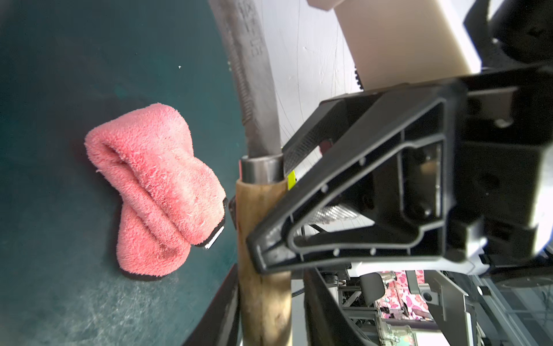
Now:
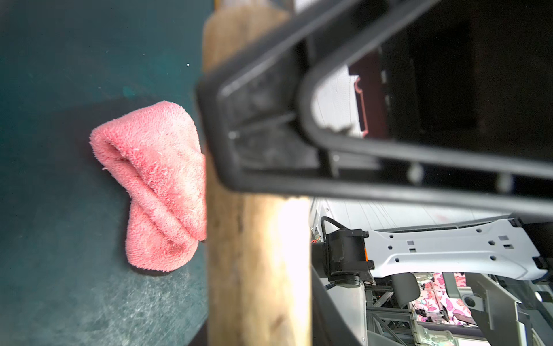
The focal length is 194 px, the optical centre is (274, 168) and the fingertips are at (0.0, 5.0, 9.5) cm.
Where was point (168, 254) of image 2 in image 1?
[161, 258]
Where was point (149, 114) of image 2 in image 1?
[146, 116]
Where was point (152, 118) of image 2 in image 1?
[150, 122]
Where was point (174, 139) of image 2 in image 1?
[172, 143]
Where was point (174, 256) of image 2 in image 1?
[167, 261]
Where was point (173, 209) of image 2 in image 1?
[169, 213]
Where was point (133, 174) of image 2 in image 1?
[130, 177]
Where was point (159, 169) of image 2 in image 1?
[159, 174]
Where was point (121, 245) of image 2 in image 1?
[111, 250]
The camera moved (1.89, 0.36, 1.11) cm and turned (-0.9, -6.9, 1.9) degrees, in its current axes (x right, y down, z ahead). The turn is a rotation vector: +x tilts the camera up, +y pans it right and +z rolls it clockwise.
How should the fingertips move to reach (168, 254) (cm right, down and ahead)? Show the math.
In image 1: (161, 258)
Lens distortion: small
Without the rotation = (161, 258) rotated by (0.9, 6.9, -1.9) degrees = (194, 252)
Disparity in x = 194 - 168 = 26 px
Pixels from centre = 194 - 274 = -80 px
Depth = (focal length * move right - pixels from centre * move ahead) / disparity = (194 * 1.89 - (-80) * 1.11) / 26 = (366.66 - (-88.8)) / 26 = 455.46 / 26 = 17.5 cm
Right of the camera ~ -9.6 cm
Down from the camera ~ 7.2 cm
From the fingertips = (right, down, depth) - fingertips = (-9.6, 7.2, 17.5) - (0.0, 5.0, 9.5) = (-9.6, 2.2, 8.0) cm
Would closing now pinch that exact spot? no
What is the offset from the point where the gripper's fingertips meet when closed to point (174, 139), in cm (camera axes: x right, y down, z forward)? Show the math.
In image 1: (172, 143)
Lens distortion: small
Without the rotation = (172, 143) rotated by (0.9, 6.9, -1.9) degrees = (199, 144)
Disparity in x = 199 - 174 = 25 px
Pixels from centre = 199 - 274 = -75 px
Depth = (focal length * move right - pixels from centre * move ahead) / disparity = (194 * 1.89 - (-75) * 1.11) / 25 = (366.66 - (-83.25)) / 25 = 449.91 / 25 = 18.0 cm
Right of the camera ~ -9.3 cm
Down from the camera ~ -2.5 cm
From the fingertips = (right, down, depth) - fingertips = (-9.3, -2.5, 18.0) - (0.0, 5.0, 9.5) = (-9.3, -7.5, 8.5) cm
Would closing now pinch that exact spot? no
